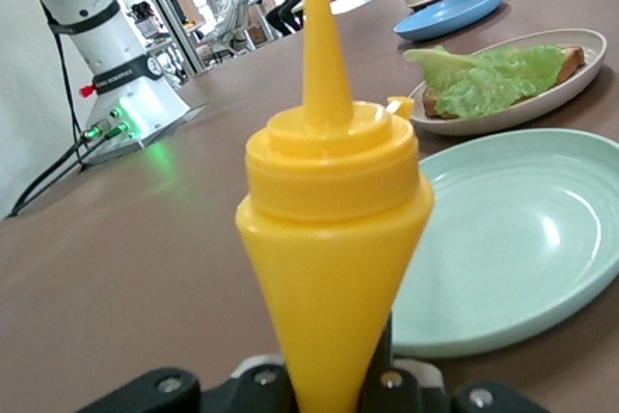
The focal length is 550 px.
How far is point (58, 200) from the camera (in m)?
0.893
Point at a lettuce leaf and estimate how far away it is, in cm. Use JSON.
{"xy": [482, 83], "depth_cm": 46.8}
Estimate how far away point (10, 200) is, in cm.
109.3
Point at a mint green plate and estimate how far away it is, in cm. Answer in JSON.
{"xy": [538, 219], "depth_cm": 32.2}
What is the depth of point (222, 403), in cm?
10.9
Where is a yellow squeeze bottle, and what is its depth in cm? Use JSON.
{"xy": [333, 215], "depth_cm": 10.8}
